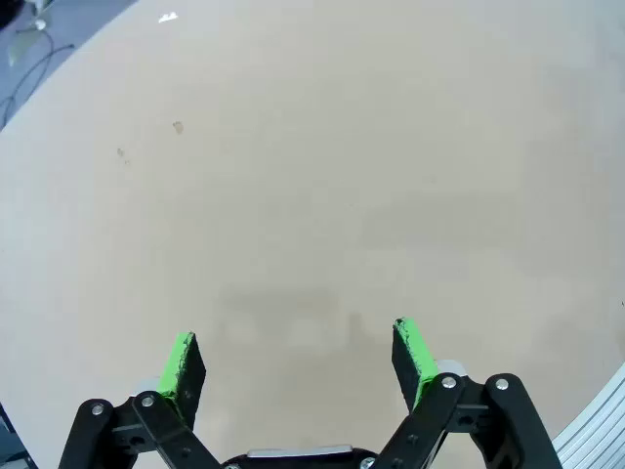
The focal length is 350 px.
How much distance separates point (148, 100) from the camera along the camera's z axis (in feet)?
0.91

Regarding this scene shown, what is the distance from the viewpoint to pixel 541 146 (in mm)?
239

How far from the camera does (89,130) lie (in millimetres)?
282

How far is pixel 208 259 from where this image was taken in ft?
0.84

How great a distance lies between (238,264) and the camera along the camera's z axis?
0.831ft

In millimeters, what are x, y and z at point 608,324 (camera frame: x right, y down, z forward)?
(250, 72, 216)

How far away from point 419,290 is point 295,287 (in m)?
0.09

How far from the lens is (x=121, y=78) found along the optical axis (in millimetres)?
285

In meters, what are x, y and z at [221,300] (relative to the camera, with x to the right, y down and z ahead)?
(-0.067, 0.045, 0.252)

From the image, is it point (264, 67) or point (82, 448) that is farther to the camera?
point (264, 67)

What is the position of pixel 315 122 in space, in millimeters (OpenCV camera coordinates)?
(3, -89, 260)

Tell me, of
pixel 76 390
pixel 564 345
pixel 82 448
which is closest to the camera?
pixel 82 448

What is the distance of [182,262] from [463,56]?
0.28 metres

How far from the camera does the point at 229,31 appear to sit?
0.911 feet

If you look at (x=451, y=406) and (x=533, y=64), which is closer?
(x=451, y=406)

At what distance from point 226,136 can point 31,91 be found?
1.99m

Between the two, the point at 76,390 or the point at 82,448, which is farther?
the point at 76,390

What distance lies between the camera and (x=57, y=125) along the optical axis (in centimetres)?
28.7

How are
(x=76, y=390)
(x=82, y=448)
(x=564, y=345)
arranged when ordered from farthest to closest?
(x=76, y=390) > (x=564, y=345) > (x=82, y=448)

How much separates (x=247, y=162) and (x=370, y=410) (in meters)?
0.20

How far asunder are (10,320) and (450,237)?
1.410 ft

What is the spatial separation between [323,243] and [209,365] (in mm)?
125

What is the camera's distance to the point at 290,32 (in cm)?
27.1
